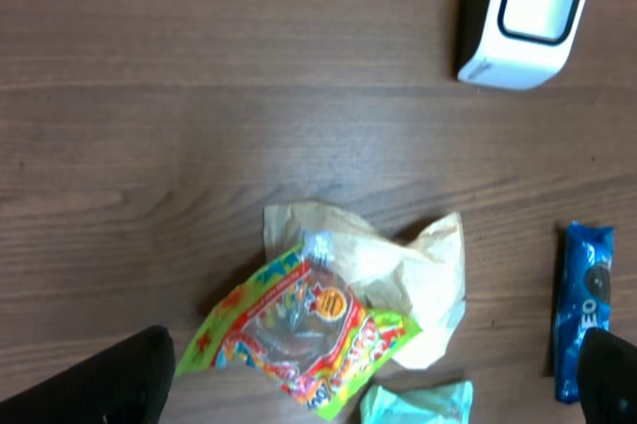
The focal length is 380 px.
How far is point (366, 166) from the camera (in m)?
0.369
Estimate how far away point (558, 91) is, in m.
0.413
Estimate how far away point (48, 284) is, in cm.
31.3
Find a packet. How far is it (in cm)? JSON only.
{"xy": [584, 310], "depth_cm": 39.6}
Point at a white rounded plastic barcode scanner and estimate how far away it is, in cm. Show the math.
Pixel: (516, 31)
Edge pixels: (460, 44), (571, 44)
Apparent size = 571 - 460 = 111 px
Actual size: about 9.7 cm
Depth = focal length * actual size / apparent size = 380 * 9.7 / 111 = 33.2 cm
